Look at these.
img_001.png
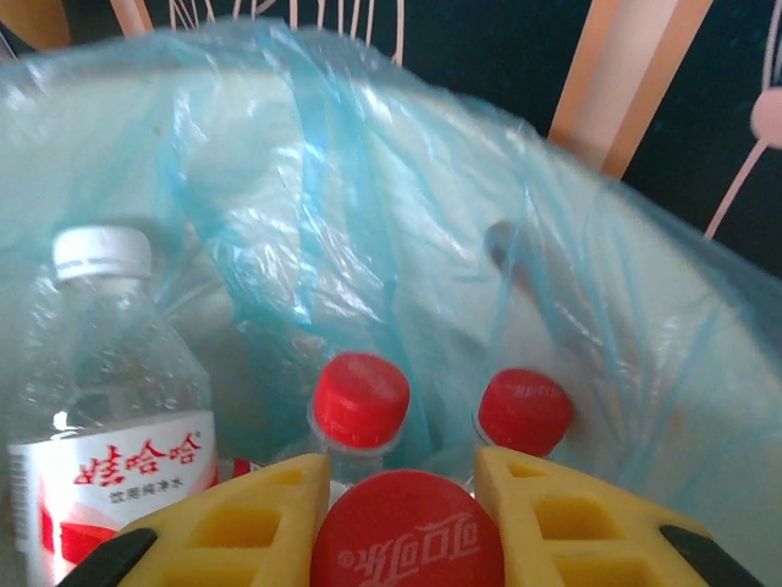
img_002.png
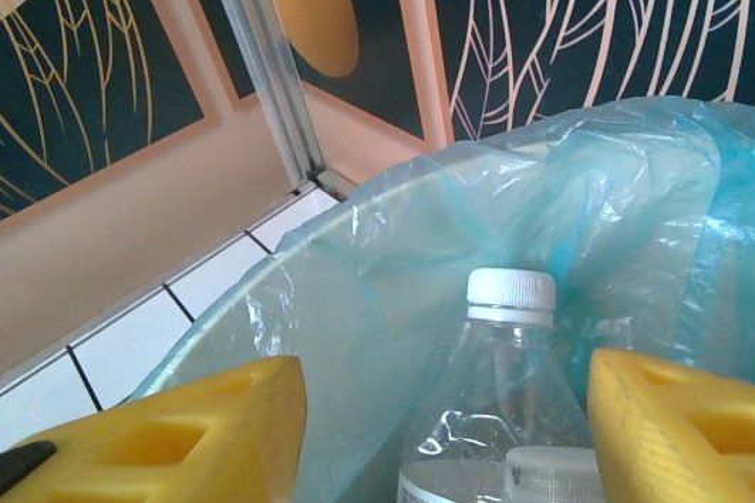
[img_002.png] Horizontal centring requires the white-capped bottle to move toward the left.
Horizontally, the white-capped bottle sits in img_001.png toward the left.
